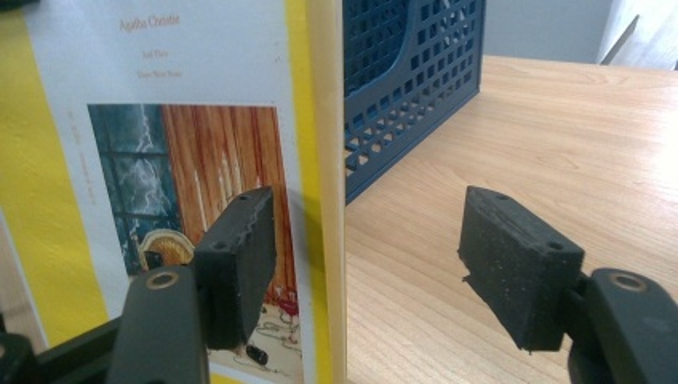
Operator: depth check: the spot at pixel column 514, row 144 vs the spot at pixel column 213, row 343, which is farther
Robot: The spot at pixel column 514, row 144.
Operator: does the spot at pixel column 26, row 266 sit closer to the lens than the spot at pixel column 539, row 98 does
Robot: Yep.
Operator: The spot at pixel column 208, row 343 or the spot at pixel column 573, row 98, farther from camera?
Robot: The spot at pixel column 573, row 98.
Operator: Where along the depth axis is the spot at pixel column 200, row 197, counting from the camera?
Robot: 0.131 m.
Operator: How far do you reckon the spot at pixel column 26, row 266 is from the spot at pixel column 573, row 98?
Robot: 0.470 m.
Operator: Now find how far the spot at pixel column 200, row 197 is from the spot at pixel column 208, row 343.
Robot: 0.072 m.
